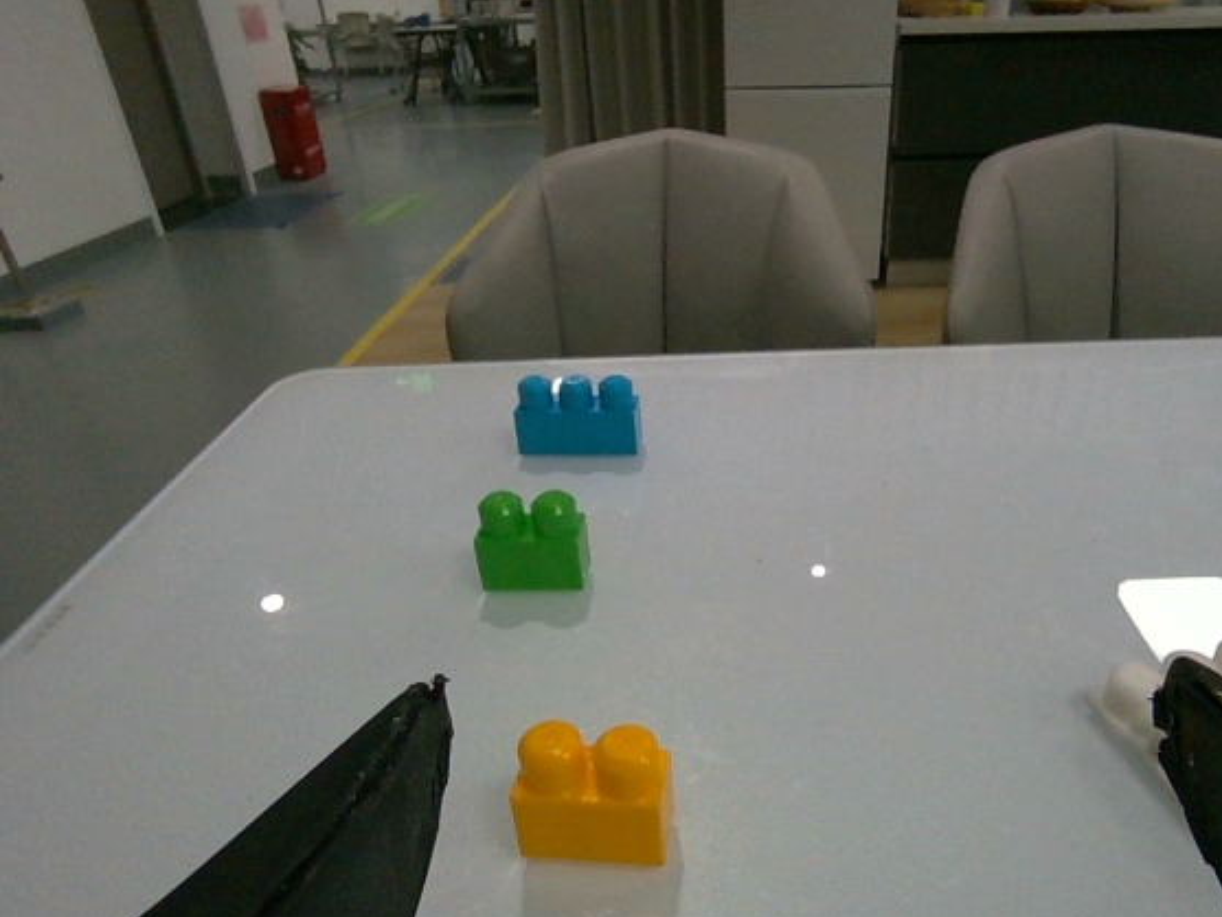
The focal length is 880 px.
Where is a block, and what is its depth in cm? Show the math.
Location: (586, 801)
Endpoints: (514, 785), (672, 797)
Size in pixels = √((672 - 514)² + (797 - 785)²) = 158 px
True size ≈ 6.5 cm
Depth = focal length × true size / size in pixels = 880 × 6.5 / 158 = 36.2 cm
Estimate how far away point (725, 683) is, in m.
0.471
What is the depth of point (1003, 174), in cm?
103.4
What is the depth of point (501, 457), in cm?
71.2
